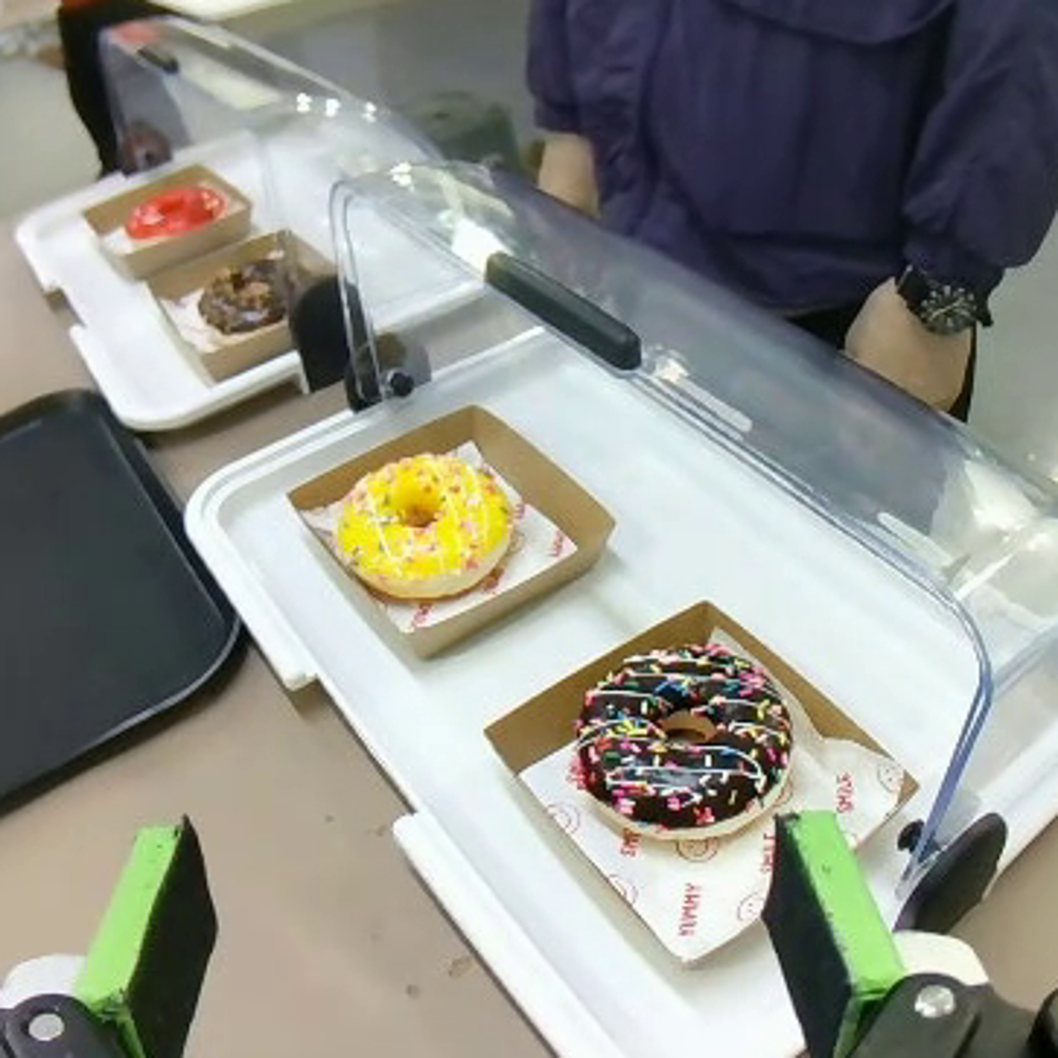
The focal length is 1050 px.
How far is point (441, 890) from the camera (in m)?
0.402
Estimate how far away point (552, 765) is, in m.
0.463
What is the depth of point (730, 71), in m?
0.688
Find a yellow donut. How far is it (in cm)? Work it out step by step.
Position in the image: (426, 523)
Edges: (336, 527), (511, 527)
Apparent size = 511 − 336 = 175 px
Actual size ≈ 9.4 cm
Depth = focal length × actual size ÷ apparent size = 1050 × 9.4 ÷ 175 = 56.4 cm
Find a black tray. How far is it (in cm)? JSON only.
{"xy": [13, 604], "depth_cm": 57.7}
